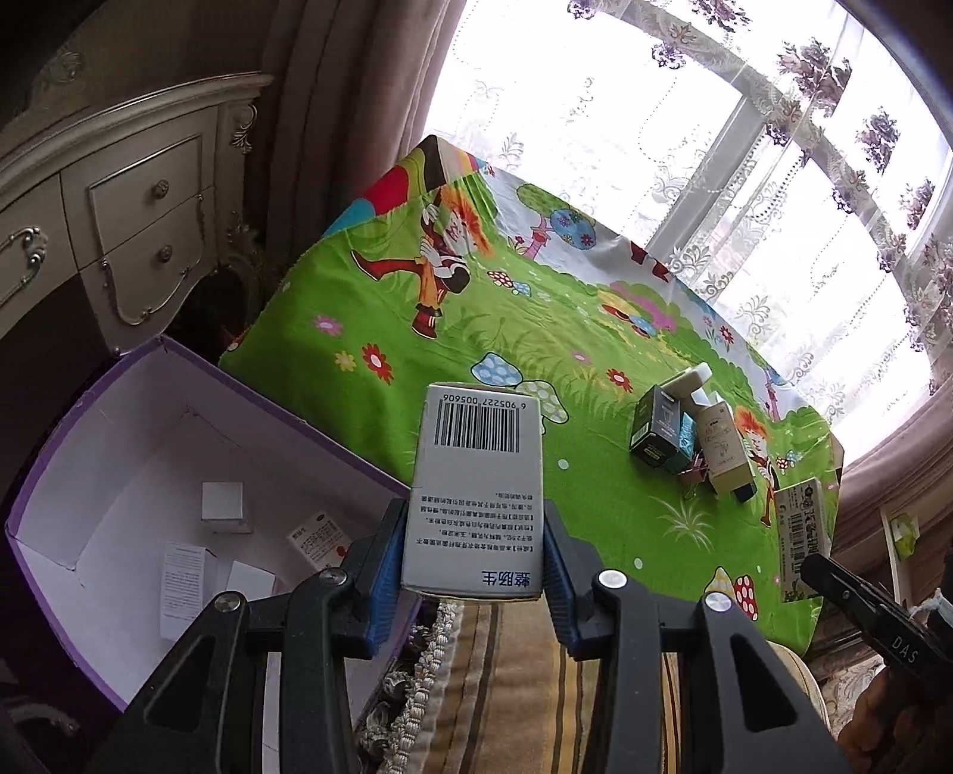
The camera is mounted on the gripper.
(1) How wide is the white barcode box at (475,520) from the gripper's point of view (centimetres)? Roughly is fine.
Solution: Somewhere near 4 cm.
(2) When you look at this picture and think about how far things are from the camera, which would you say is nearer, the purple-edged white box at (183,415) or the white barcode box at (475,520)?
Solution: Looks like the white barcode box.
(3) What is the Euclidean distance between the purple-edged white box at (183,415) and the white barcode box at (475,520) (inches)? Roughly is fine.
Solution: ~15 in
